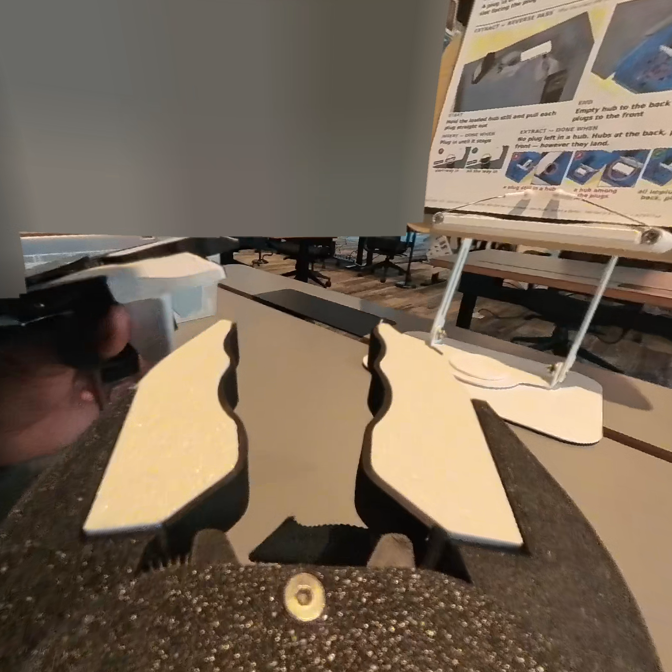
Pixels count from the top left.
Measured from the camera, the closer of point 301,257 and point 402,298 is point 301,257.
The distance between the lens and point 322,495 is 23 cm.
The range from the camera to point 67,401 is 19 cm.
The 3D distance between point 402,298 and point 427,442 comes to 386 cm.
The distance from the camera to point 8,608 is 5 cm.
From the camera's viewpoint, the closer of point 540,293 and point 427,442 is point 427,442.
